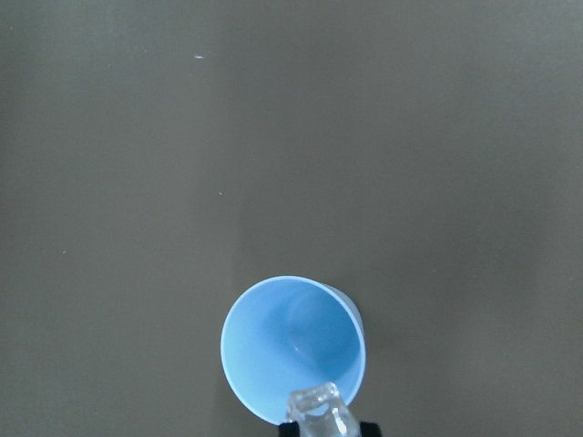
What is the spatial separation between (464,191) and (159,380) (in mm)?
265

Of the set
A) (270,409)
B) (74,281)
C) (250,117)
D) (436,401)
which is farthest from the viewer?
(74,281)

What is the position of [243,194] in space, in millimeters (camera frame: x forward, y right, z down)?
(324, -38, -18)

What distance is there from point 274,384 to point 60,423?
0.219 metres

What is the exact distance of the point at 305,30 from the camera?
323 mm

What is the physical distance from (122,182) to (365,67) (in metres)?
0.218

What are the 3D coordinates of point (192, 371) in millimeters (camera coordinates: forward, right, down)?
(321, -76, 118)

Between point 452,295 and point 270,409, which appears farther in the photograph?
point 452,295

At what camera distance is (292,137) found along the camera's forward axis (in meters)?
0.317

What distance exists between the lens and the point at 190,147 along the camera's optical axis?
1.117ft

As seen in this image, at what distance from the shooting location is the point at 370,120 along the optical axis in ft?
0.992

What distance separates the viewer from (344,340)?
0.941ft

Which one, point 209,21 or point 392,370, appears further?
point 209,21

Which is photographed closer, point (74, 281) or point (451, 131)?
point (451, 131)

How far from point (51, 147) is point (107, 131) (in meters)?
0.061

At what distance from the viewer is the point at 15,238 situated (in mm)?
381

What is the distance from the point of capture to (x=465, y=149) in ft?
0.928

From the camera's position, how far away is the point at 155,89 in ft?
1.165

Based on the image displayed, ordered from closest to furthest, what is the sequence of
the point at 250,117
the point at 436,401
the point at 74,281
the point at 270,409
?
the point at 270,409 → the point at 436,401 → the point at 250,117 → the point at 74,281

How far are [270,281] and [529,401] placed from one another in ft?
0.589

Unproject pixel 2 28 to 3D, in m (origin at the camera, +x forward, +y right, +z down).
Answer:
(0.412, -0.286, -0.186)

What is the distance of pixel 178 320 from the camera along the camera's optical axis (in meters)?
0.328

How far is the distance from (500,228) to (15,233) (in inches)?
15.82
